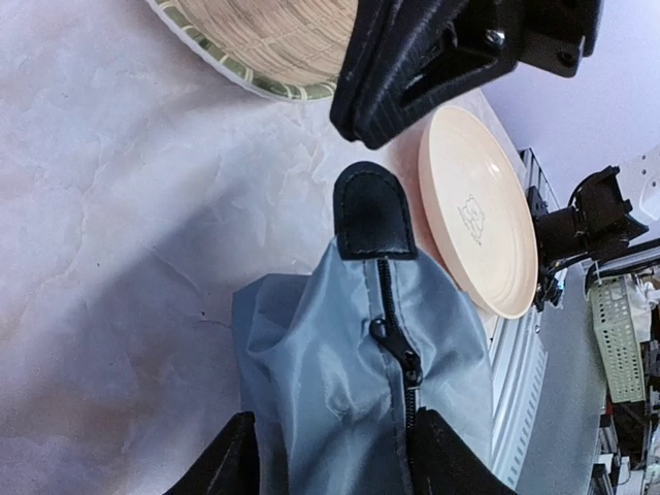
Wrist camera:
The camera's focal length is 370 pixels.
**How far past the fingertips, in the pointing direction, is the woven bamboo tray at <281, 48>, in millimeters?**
About 176mm.

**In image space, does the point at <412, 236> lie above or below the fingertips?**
The point at <412, 236> appears above the fingertips in the shot.

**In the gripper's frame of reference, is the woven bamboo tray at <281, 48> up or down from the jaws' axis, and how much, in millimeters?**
Shift 110mm up.

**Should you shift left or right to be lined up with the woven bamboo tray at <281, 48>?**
Left, I think.

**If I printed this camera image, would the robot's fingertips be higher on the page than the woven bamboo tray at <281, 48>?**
No.

